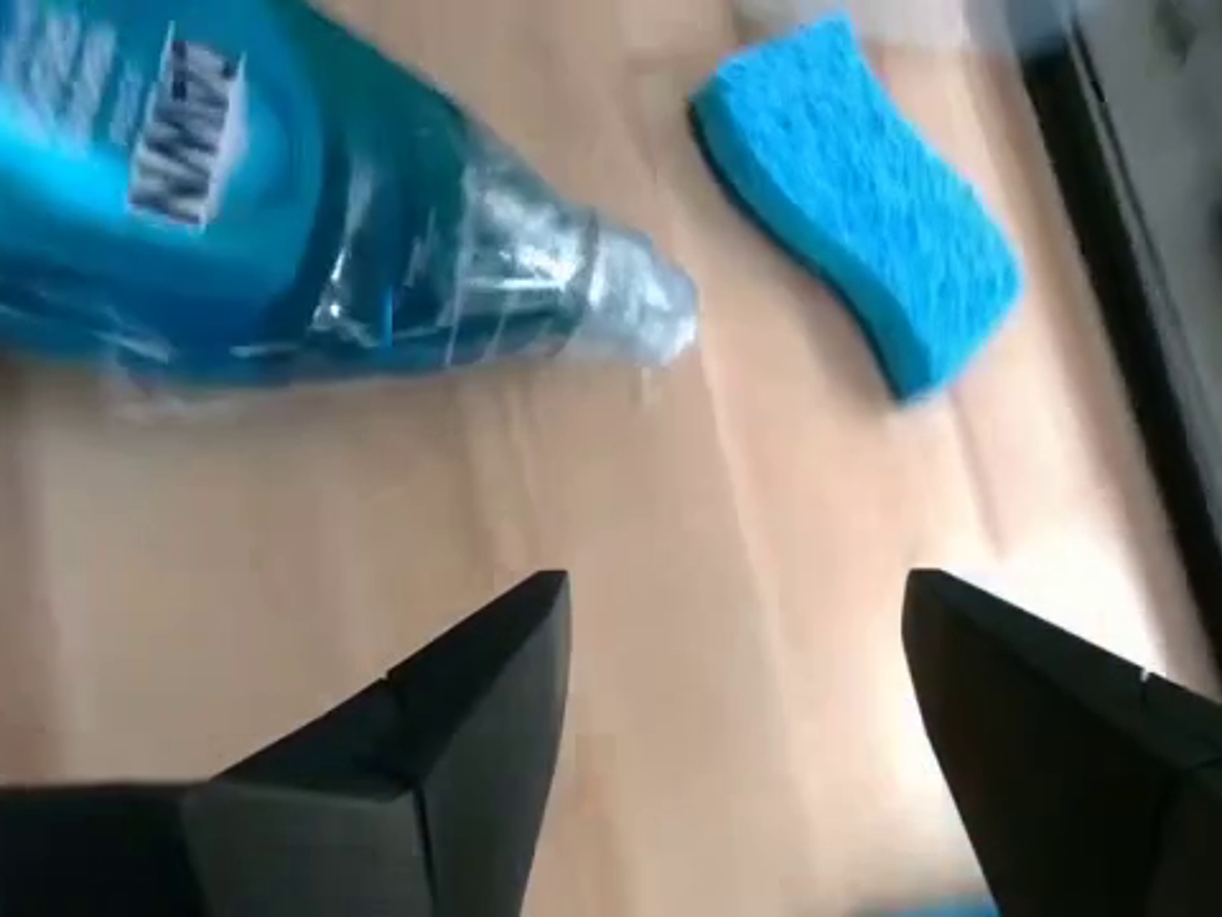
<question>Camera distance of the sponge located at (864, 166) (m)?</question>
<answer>0.231 meters.</answer>
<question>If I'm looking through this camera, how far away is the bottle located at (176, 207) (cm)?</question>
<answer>11.5 centimeters.</answer>
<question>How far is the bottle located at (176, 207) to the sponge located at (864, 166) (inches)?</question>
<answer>6.9 inches.</answer>
